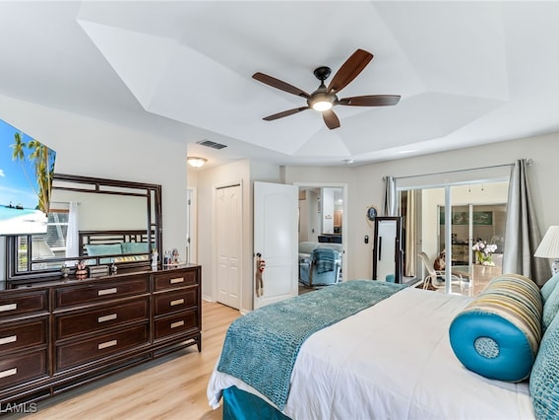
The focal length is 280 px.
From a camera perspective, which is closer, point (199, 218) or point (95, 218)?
point (95, 218)

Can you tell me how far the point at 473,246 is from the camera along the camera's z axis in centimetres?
398

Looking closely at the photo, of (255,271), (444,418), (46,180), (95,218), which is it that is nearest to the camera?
(444,418)

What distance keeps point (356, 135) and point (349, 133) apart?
3.8 inches

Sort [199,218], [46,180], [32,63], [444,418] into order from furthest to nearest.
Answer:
[199,218], [46,180], [32,63], [444,418]

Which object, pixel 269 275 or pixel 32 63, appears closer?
pixel 32 63

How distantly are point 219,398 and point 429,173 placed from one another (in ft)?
12.8

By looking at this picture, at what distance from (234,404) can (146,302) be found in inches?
53.3

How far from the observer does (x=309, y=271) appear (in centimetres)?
558

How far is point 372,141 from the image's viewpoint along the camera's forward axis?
3731 mm

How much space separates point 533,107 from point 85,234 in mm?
4308

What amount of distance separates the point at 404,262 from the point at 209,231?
11.2 ft

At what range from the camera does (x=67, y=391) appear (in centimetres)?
234

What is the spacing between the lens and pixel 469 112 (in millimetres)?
2718

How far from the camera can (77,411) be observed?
2.13 meters

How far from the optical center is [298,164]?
4776 mm

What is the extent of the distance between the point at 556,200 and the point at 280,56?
342 centimetres

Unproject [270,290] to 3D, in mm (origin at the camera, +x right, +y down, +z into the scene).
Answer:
(-142, 1269, 4480)

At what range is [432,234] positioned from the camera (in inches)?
173

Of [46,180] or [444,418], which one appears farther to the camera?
[46,180]

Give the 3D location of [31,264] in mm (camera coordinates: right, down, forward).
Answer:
(-2094, 463, 2438)

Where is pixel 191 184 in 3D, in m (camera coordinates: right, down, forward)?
(-1.64, -0.47, 5.33)

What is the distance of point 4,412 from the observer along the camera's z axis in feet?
6.66
